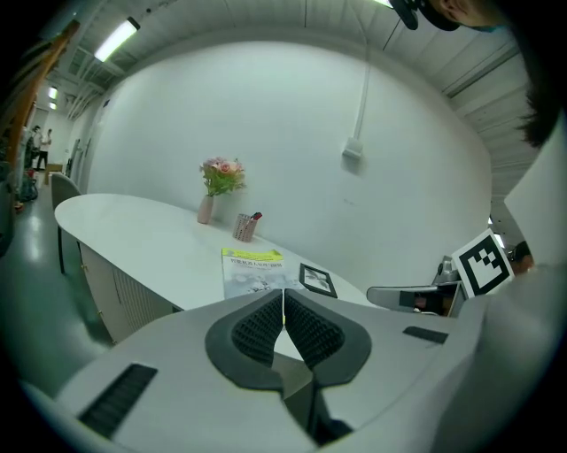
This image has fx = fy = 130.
Pixel (309, 326) and pixel (191, 214) differ in depth, and the closer of them is pixel (309, 326).
Measured from the camera, pixel (184, 135) is 63 cm away.
Pixel (322, 240) is at a depth of 66 cm.
Looking through the camera, pixel (365, 145) is about 60 cm away.
In the real scene, pixel (184, 135) and pixel (161, 220) are separated by 61 cm, point to point.
